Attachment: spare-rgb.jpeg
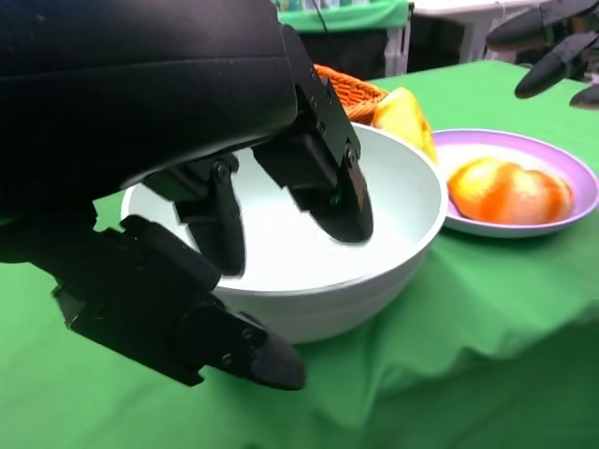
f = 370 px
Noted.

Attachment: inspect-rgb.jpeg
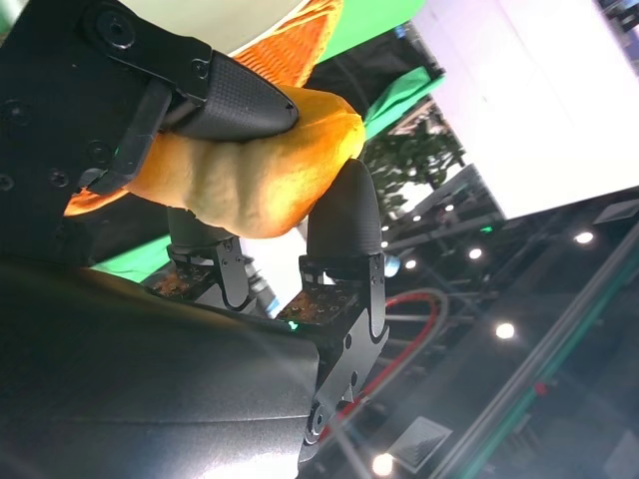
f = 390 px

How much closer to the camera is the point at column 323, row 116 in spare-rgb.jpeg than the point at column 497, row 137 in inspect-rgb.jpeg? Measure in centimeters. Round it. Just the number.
223
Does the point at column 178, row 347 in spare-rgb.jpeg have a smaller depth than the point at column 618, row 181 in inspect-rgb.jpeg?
Yep
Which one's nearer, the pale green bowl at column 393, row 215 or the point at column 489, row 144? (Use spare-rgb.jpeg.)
pale green bowl at column 393, row 215
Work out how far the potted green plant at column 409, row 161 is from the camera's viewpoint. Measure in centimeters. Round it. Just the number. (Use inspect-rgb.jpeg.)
419
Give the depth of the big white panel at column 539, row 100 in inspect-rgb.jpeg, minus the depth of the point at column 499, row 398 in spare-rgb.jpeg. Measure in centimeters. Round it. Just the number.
180
